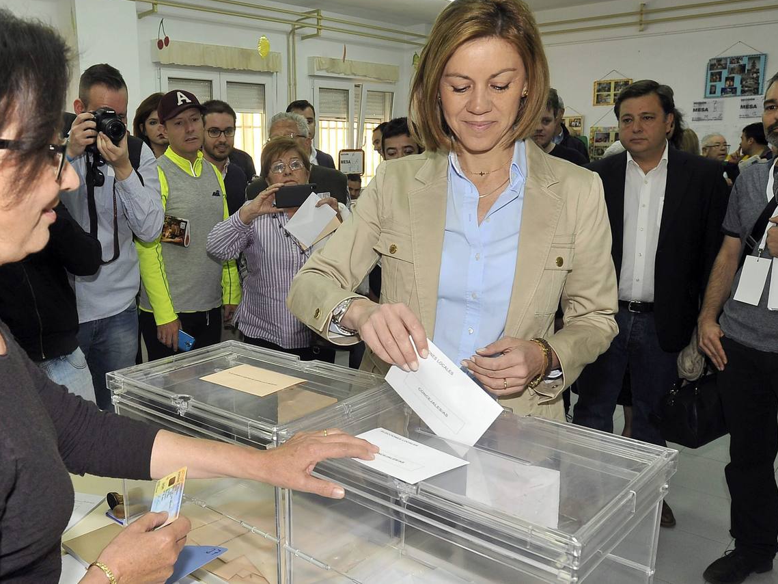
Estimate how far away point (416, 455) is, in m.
0.973
